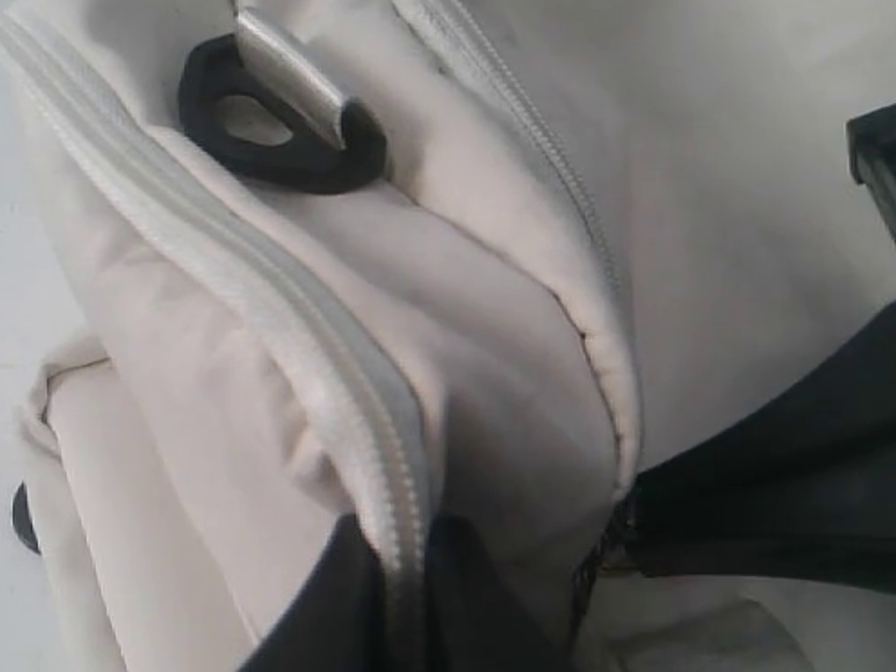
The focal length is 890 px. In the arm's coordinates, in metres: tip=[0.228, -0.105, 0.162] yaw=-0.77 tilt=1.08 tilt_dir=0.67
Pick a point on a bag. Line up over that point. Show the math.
Bag: at (530, 221)
Going straight down, the gripper lands at: (406, 580)
Gap right in the picture ~ 0.017 m
Gap up in the picture ~ 0.057 m
Picture right, in the arm's axes = (cos(yaw), sin(yaw)) = (cos(-0.77), sin(-0.77)) = (0.718, -0.696)
Picture up, in the arm's axes = (-sin(yaw), cos(yaw)) = (0.696, 0.718)
Move = gap right * picture right + gap up * picture up = 0.017 * (0.718, -0.696) + 0.057 * (0.696, 0.718) = (0.052, 0.029) m
Goal = tip + move = (0.228, -0.105) + (0.052, 0.029) = (0.280, -0.076) m
Length of the move = sqrt(0.052**2 + 0.029**2) = 0.060 m
Lined up before moving (within 0.02 m)? 0.060 >= 0.02, so no
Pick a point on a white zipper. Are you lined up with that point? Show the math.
White zipper: at (362, 407)
Going straight down, the gripper lands at: (406, 580)
Gap right in the picture ~ -0.011 m
Gap up in the picture ~ 0.010 m
Picture right, in the arm's axes = (cos(yaw), sin(yaw)) = (cos(-0.77), sin(-0.77)) = (0.718, -0.696)
Picture up, in the arm's axes = (-sin(yaw), cos(yaw)) = (0.696, 0.718)
Move = gap right * picture right + gap up * picture up = -0.011 * (0.718, -0.696) + 0.010 * (0.696, 0.718) = (-0.001, 0.015) m
Goal = tip + move = (0.228, -0.105) + (-0.001, 0.015) = (0.227, -0.090) m
Length of the move = sqrt((-0.001)**2 + 0.015**2) = 0.015 m
Lined up (within 0.02 m)? 0.015 < 0.02, so yes
